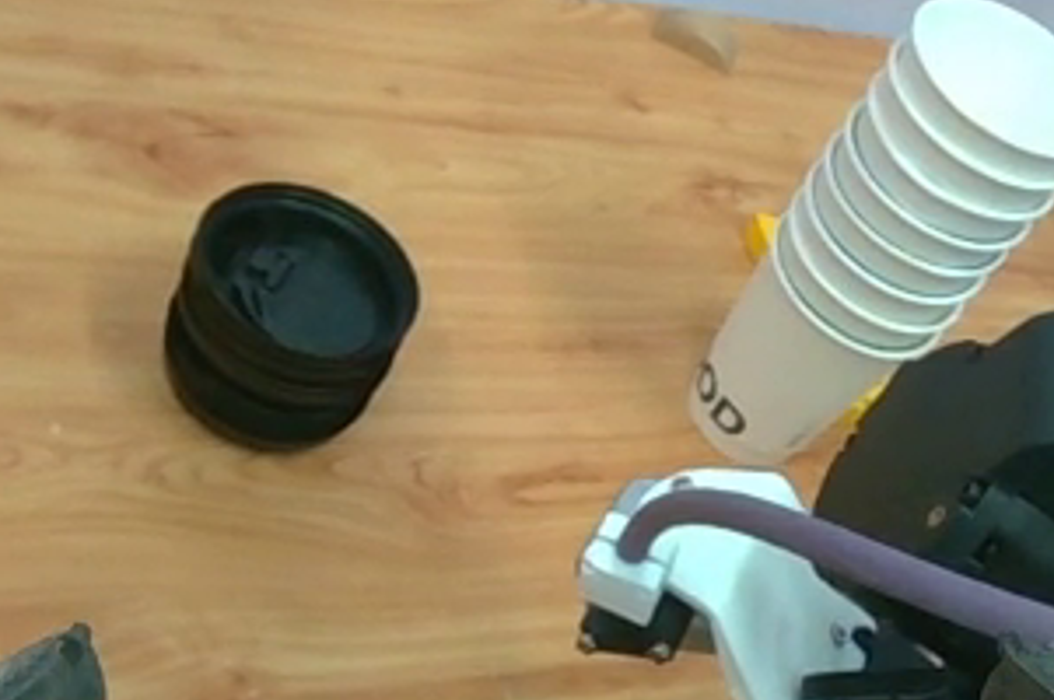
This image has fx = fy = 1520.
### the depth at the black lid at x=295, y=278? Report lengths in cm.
61.0cm.

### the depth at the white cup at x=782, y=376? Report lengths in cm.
68.4cm.

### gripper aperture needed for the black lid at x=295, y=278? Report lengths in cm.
8.6cm.

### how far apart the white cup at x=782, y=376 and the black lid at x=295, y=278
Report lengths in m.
0.222m.

